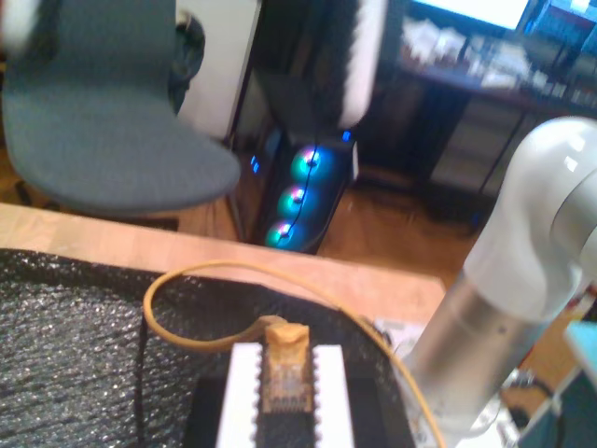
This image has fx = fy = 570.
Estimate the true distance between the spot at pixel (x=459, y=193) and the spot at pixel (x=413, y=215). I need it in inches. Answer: Approximately 11 in.
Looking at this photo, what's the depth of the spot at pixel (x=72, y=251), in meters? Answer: Approximately 0.63 m.
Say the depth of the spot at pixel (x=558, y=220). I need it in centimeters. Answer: Approximately 46 cm.
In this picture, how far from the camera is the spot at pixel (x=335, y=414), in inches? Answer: Approximately 4 in.
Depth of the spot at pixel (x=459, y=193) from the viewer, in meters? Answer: Approximately 2.62 m.
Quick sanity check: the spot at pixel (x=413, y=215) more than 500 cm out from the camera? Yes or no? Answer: No.
